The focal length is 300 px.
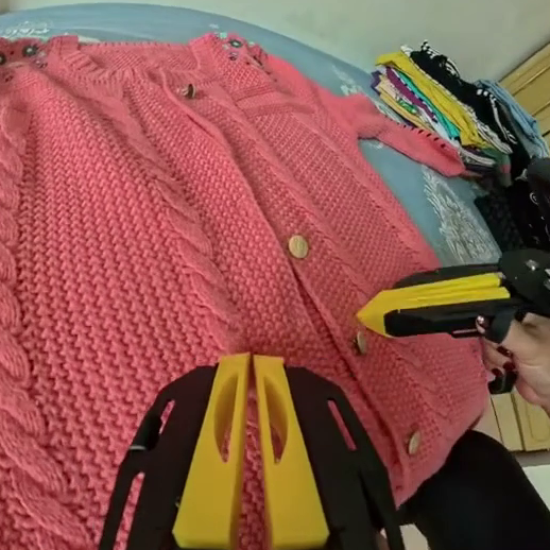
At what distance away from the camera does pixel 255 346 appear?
18.2 cm

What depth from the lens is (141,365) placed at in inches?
5.66

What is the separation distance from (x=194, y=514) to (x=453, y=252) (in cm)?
52.1

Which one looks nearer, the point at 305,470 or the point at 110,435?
the point at 305,470

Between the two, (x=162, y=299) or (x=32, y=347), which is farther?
(x=162, y=299)

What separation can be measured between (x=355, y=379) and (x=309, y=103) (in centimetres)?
38.3

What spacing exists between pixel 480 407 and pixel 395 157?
43.4 cm

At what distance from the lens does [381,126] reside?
0.525 metres

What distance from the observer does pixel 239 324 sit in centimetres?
18.4

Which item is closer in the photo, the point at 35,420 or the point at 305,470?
the point at 305,470

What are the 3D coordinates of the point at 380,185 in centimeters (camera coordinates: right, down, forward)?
(13.4, -12.1, 37.9)

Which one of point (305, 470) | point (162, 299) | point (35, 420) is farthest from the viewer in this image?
point (162, 299)

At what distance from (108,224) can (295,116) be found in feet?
0.950

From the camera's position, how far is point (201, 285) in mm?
185

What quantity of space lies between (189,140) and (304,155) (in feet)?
0.425

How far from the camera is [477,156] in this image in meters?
0.691

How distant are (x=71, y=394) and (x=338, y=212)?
273 mm

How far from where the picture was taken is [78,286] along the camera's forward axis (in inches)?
5.91

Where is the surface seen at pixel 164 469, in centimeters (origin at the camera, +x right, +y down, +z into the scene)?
(-2.9, 4.9, 6.3)

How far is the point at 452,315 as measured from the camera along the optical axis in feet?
0.566

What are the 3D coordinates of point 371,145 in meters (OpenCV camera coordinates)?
(0.159, -0.223, 0.487)

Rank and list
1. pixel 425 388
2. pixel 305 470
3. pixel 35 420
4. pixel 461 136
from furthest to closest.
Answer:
pixel 461 136
pixel 425 388
pixel 35 420
pixel 305 470

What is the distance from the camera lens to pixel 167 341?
0.158m
